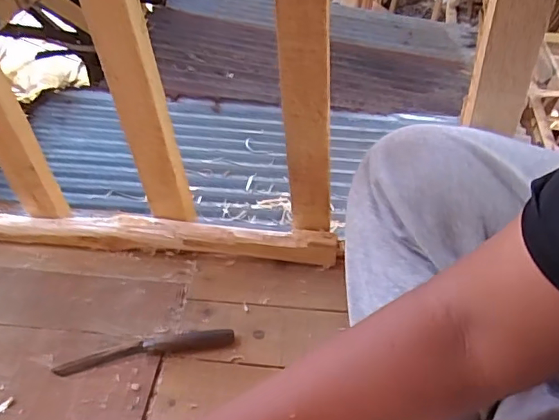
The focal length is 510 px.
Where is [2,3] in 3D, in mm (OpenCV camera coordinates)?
(-1008, -751, 1819)

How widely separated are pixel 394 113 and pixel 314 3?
1.58 metres

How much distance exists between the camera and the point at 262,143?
1.79 m

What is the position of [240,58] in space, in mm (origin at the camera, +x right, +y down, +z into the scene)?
(-167, -642, 2153)

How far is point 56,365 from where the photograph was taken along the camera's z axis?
597 millimetres

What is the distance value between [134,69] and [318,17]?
8.48 inches

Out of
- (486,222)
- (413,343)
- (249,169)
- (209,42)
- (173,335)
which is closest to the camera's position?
(413,343)

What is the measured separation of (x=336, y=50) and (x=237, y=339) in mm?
1990

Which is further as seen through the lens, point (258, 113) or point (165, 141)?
point (258, 113)

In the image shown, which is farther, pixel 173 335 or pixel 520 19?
pixel 173 335

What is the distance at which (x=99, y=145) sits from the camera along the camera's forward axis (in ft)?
5.53

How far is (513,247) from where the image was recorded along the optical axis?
11.87 inches

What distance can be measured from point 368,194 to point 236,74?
1.70 metres

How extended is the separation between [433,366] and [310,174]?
0.33m

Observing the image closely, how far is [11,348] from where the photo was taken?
616 millimetres

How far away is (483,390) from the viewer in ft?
1.11

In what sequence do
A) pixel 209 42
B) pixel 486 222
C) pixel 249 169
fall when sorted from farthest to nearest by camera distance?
1. pixel 209 42
2. pixel 249 169
3. pixel 486 222

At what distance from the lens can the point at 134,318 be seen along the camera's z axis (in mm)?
642

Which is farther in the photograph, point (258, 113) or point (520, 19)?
point (258, 113)

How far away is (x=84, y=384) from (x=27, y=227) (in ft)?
0.87

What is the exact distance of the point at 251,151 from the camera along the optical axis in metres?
1.75

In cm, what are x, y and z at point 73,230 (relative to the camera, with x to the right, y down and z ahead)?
(-29.2, 3.0, 71.0)

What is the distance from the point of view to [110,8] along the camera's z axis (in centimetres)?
50.6
